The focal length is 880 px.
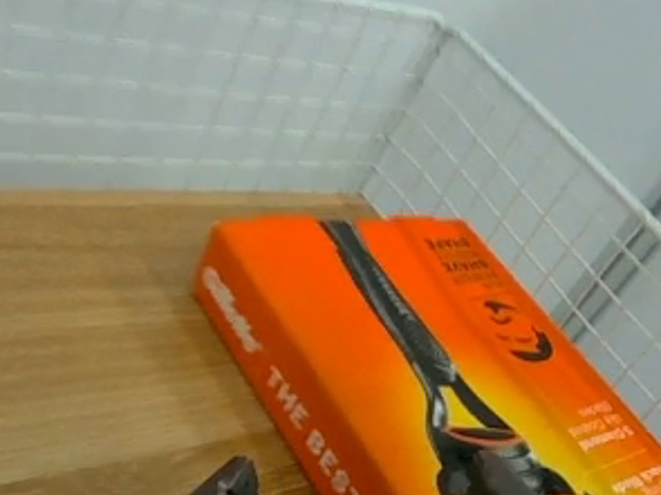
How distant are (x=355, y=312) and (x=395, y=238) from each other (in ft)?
0.144

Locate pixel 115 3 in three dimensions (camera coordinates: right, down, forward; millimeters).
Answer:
(-57, -64, 244)

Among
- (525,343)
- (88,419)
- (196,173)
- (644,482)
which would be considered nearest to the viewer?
(88,419)

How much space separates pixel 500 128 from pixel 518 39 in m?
0.238

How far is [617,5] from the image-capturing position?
0.536 meters

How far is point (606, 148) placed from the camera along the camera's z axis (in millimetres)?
644

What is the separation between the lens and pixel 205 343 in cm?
23.3

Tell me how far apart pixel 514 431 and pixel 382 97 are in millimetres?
139

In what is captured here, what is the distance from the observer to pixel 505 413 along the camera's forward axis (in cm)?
22.6

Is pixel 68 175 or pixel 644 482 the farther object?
pixel 68 175

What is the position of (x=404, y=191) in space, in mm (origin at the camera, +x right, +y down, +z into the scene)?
(27, -19, 321)

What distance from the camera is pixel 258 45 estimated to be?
0.278 m

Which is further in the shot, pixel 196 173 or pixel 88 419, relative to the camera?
pixel 196 173

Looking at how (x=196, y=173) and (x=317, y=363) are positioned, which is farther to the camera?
(x=196, y=173)

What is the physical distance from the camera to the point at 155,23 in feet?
0.836

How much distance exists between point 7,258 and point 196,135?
78 mm

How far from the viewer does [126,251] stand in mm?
249

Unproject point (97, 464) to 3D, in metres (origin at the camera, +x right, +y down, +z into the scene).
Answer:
(-0.051, 0.048, 0.189)

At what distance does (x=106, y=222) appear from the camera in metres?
0.254

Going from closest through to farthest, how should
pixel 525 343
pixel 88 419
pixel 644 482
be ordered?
pixel 88 419 → pixel 644 482 → pixel 525 343

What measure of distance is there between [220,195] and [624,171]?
1.553ft

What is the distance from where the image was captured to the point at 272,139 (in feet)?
0.990

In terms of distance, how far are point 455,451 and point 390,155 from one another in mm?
146
